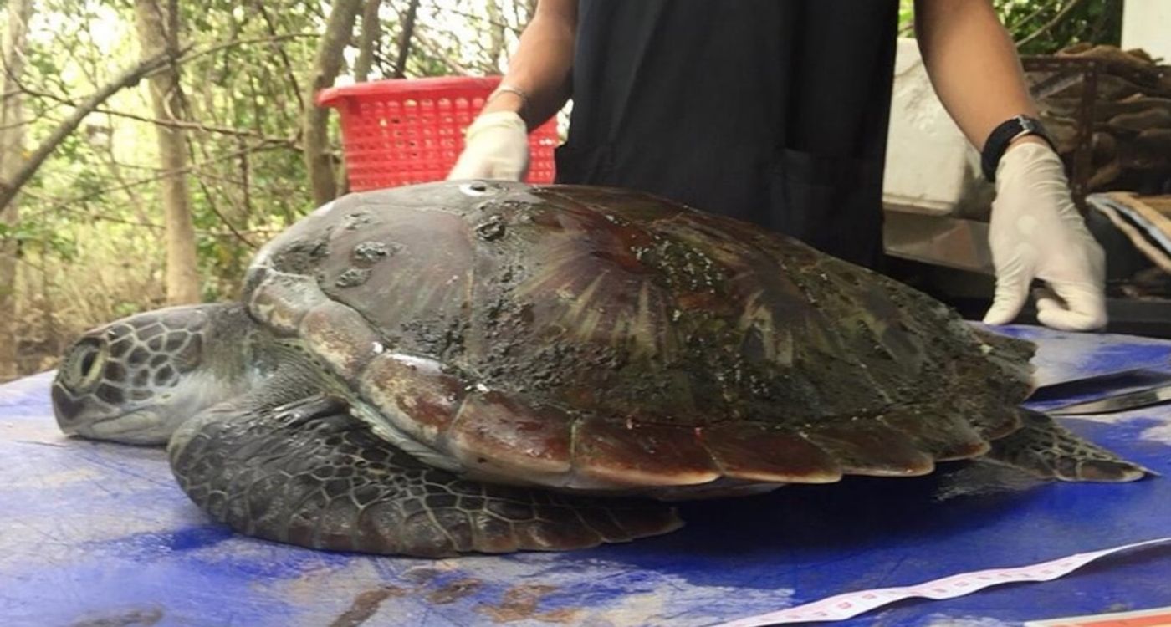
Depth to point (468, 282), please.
1.16 meters
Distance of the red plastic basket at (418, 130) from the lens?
2.03 meters
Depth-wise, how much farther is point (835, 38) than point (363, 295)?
0.39 meters
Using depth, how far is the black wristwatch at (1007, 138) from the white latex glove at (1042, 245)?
0.12 meters
